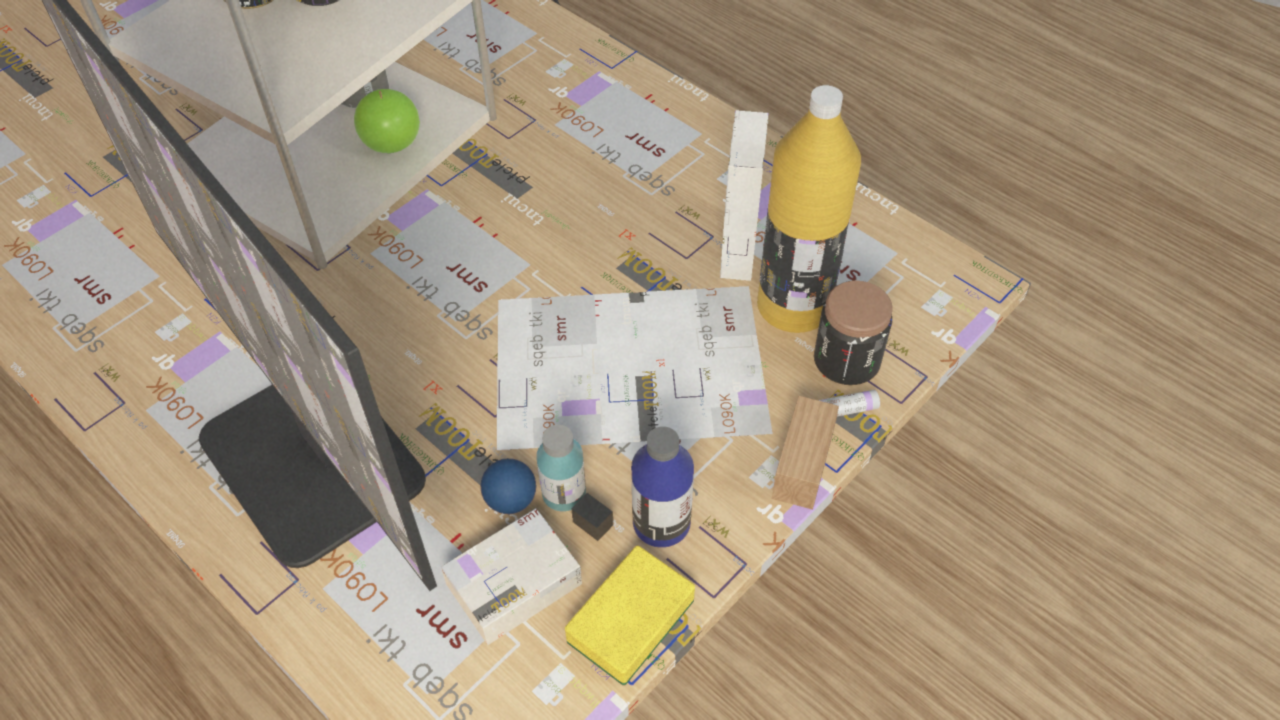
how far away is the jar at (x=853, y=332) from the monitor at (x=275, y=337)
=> 59 cm
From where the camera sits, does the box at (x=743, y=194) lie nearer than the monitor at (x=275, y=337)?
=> no
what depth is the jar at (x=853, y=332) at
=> 121 cm
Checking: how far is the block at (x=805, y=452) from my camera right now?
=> 117 cm
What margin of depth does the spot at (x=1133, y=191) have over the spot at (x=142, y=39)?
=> 138 cm
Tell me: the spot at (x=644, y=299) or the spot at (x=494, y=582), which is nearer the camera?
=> the spot at (x=494, y=582)
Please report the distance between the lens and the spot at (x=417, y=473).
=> 121 cm
